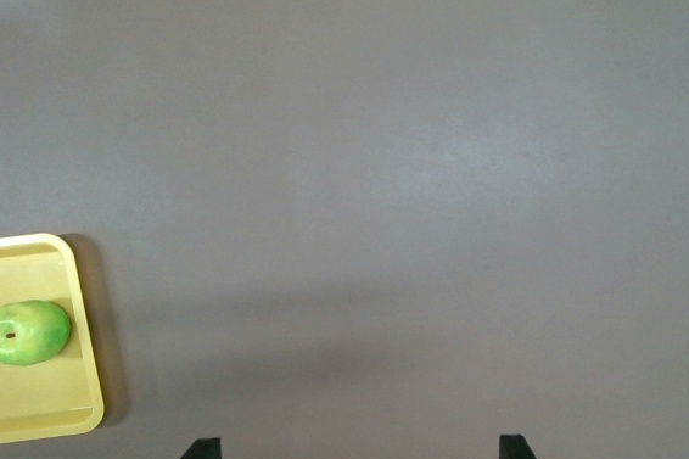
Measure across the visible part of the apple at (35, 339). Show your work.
Physical size ≈ 7.8 cm
Edges: (35, 300), (35, 363)
Size in the image = 363 - 300 = 63 px
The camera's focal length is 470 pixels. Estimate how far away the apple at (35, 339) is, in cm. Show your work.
Distance from the camera = focal length · physical size / size in the image = 470 · 7.8 / 63 = 58.2 cm
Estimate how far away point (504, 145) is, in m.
0.587
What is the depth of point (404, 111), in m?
0.583
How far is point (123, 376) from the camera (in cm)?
63.0
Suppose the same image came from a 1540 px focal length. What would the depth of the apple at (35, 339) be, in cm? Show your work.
Distance from the camera = focal length · physical size / size in the image = 1540 · 7.8 / 63 = 190.7 cm
